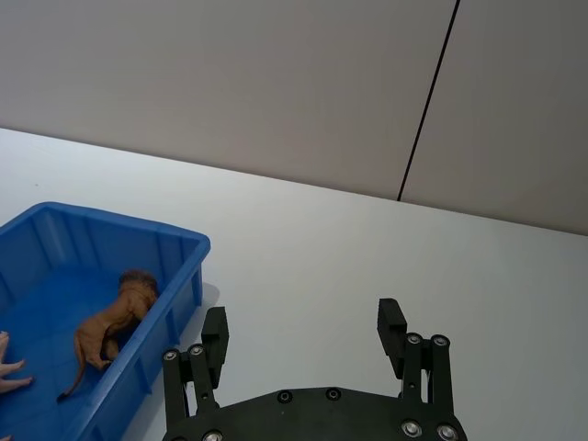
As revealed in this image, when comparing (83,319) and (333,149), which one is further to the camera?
(333,149)

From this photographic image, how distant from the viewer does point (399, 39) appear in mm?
446

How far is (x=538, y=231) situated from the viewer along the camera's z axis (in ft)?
1.738

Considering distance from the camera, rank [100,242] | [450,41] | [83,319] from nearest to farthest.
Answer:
[83,319]
[100,242]
[450,41]

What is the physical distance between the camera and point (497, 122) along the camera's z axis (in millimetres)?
476

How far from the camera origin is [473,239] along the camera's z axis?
49.5 cm

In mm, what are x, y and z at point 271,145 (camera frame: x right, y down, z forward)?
(-32, -116, 560)

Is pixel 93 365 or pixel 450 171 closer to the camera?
pixel 93 365

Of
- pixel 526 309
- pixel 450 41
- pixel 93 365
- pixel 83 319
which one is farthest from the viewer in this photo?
pixel 450 41

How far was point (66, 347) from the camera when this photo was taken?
303 millimetres

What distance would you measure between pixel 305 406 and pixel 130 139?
23.34 inches

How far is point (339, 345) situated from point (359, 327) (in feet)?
0.104

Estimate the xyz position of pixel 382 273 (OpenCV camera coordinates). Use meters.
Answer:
(0.105, 0.061, 0.422)

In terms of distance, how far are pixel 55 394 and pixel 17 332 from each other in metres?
0.076

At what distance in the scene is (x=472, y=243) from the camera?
0.487 metres

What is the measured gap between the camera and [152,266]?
35.9cm

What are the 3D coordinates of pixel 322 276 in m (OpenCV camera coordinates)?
(0.035, 0.062, 0.409)

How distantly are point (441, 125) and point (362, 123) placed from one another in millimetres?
107

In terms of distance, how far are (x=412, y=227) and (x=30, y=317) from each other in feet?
1.468

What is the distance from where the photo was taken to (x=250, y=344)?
32.9 centimetres

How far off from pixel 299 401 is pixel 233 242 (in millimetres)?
339

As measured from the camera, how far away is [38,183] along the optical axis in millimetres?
500

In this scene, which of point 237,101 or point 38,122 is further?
point 38,122
